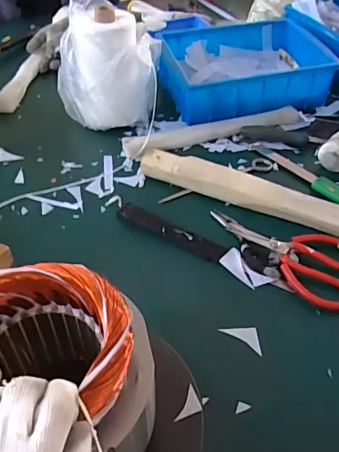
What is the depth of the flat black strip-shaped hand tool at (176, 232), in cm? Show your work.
Edge pixels: (119, 209), (222, 256)
Real size across the view ~ 14.1 cm
Size in the image = sqrt((222 - 119)**2 + (256 - 209)**2) = 113 px
Focal length ~ 430 px
Depth = focal length * real size / size in the image = 430 * 14.1 / 113 = 53.7 cm
